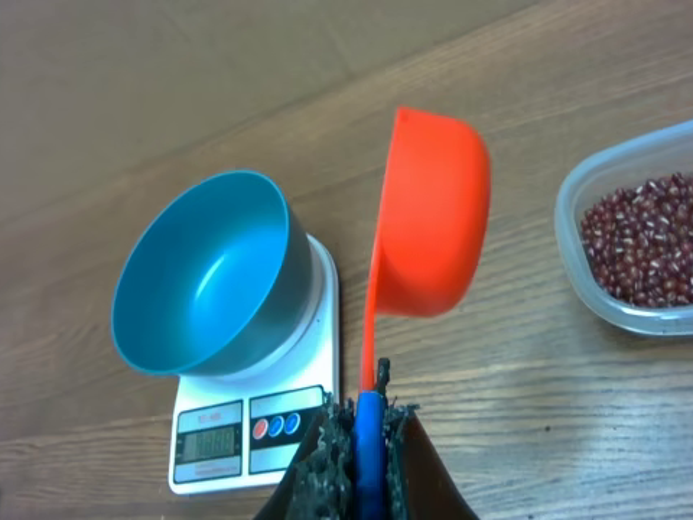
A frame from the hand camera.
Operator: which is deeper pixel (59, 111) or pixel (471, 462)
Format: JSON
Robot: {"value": "pixel (59, 111)"}
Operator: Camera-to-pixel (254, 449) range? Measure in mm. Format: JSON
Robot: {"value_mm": 357}
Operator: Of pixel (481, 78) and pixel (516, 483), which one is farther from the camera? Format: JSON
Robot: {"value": "pixel (481, 78)"}
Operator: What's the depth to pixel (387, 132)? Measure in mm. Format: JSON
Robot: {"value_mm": 485}
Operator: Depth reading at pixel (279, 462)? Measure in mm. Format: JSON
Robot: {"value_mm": 344}
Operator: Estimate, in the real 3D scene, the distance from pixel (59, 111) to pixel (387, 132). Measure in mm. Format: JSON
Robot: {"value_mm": 436}
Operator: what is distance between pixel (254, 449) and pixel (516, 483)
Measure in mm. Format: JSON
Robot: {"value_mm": 189}
